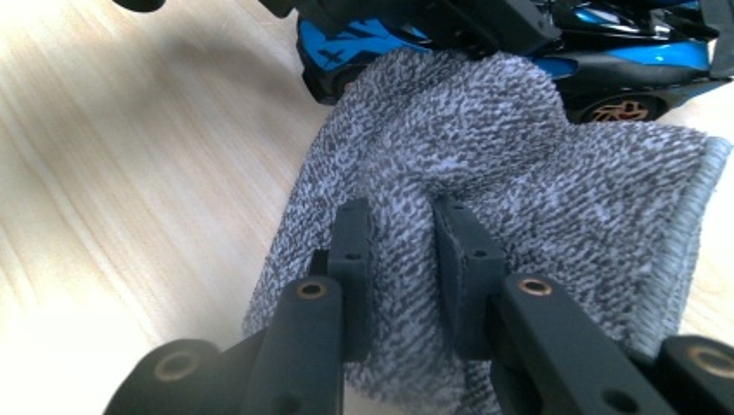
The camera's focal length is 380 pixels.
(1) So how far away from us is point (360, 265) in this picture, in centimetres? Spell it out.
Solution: Seven centimetres.
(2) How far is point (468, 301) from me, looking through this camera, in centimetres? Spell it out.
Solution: Seven centimetres.
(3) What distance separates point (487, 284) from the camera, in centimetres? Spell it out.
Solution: Seven centimetres.
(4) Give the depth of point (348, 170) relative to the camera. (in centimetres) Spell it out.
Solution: Ten centimetres.
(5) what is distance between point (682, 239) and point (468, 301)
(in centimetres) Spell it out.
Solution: Five centimetres.
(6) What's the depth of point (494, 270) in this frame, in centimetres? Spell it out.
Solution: Seven centimetres.
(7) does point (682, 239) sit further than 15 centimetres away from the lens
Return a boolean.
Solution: False
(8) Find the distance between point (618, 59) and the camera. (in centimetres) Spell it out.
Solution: Twelve centimetres.
